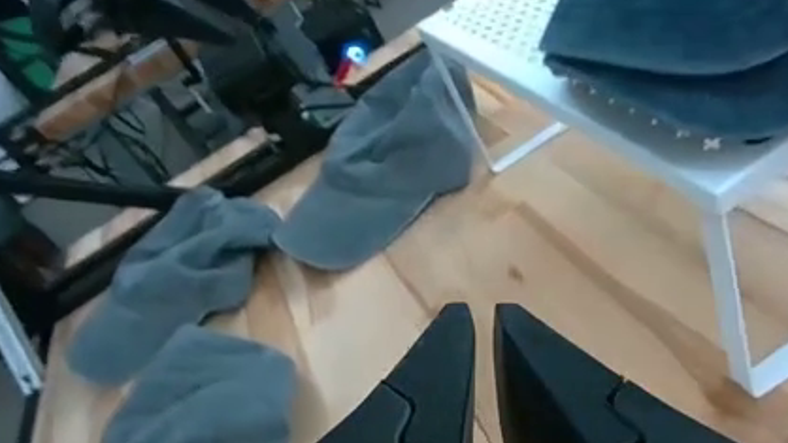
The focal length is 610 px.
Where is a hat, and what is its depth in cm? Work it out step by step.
Pixel: (398, 151)
Endpoints: (277, 245), (454, 108)
Span in pixels = sqrt((454 - 277)^2 + (245 - 108)^2) = 224 px
True span: about 21.4 cm
Distance = focal length * true span / span in pixels = 610 * 21.4 / 224 = 58.3 cm
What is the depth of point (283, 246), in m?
0.588
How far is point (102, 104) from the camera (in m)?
1.617
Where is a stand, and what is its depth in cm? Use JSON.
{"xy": [483, 34], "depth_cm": 43.6}
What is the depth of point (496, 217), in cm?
53.2
